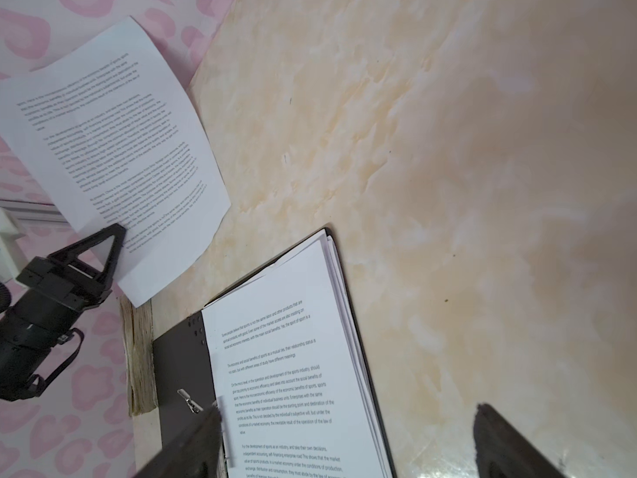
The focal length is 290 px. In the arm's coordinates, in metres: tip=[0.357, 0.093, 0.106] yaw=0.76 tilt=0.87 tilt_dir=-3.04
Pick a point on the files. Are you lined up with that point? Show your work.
Files: at (292, 377)
Going straight down, the gripper lands at: (458, 353)
Offset right in the picture ≈ -0.142 m
Offset up in the picture ≈ -0.046 m
Picture right, in the arm's axes = (cos(yaw), sin(yaw)) = (cos(0.76), sin(0.76)) = (0.725, 0.689)
Picture up, in the arm's axes = (-sin(yaw), cos(yaw)) = (-0.689, 0.725)
Move = offset right * picture right + offset up * picture up = -0.142 * (0.725, 0.689) + (-0.046) * (-0.689, 0.725) = (-0.071, -0.131) m
New position = tip + move = (0.357, 0.093) + (-0.071, -0.131) = (0.286, -0.038) m
Distance to move = sqrt((-0.071)^2 + (-0.131)^2) = 0.149 m
Lined up (within 0.02 m)? 0.149 >= 0.02, so no
